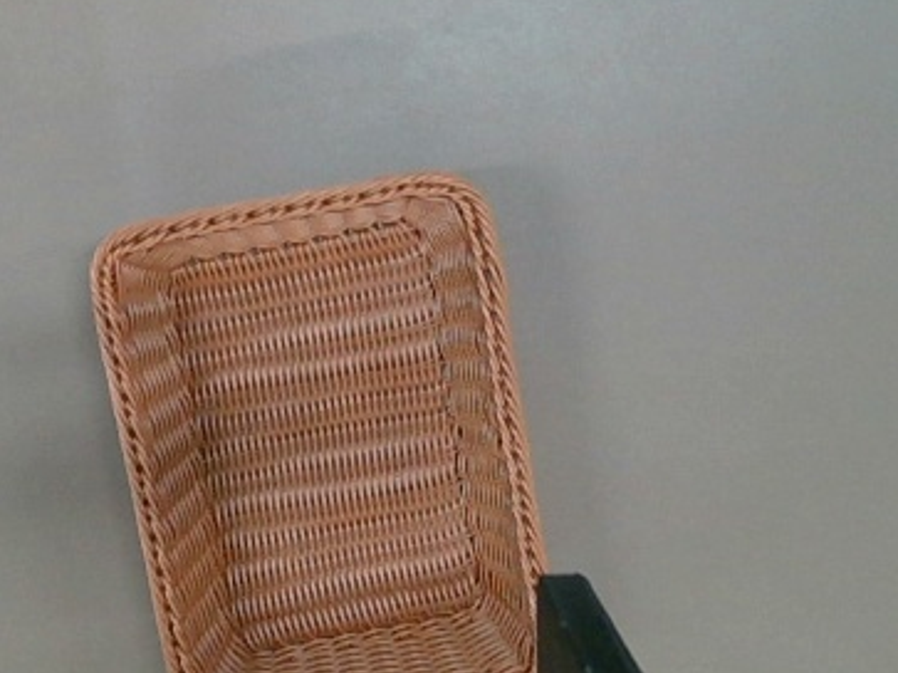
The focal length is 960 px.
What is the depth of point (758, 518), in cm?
63.8
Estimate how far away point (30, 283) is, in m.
0.636
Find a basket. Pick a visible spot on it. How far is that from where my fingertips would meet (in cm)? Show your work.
Where the fingertips would meet: at (257, 595), depth ≈ 16.4 cm
Basket: at (305, 347), depth ≈ 63.1 cm
Ahead = object depth − fingertip depth = 63.1 − 16.4 = 46.7 cm
Right of the fingertips ≈ 0.1 cm
Down from the fingertips ≈ 0.7 cm
Straight-line distance = √(ahead² + right² + down²) = √(46.7² + 0.1² + 0.7²) = 46.7 cm
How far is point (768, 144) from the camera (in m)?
0.609
